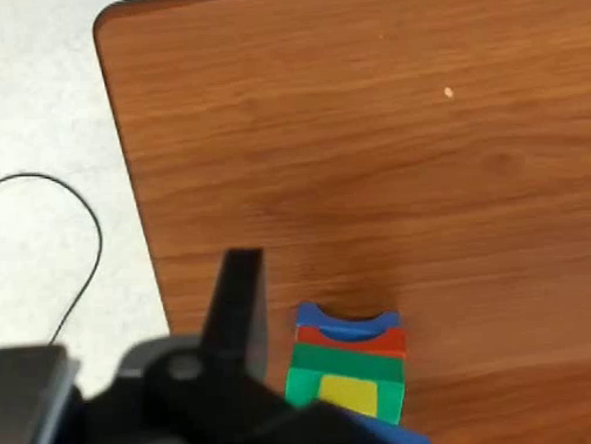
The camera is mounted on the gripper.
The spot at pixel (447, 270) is 0 millimeters above the table.
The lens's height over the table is 475 millimeters.
